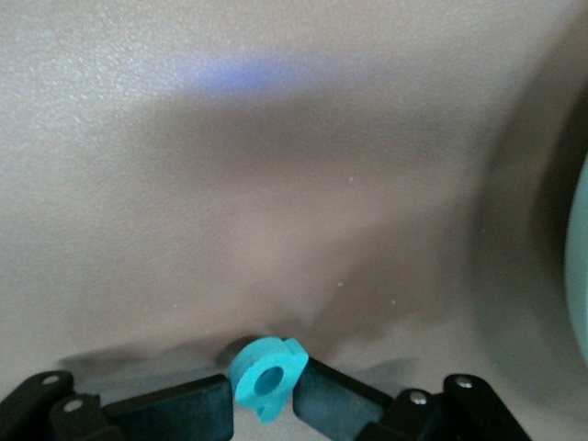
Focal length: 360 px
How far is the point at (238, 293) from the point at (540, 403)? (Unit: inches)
5.3 in
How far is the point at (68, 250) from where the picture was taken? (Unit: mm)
110 mm
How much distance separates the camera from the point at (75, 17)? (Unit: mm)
92 mm
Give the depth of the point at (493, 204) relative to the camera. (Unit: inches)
4.7 in
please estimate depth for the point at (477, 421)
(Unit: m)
0.092 m
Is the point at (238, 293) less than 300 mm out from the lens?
yes
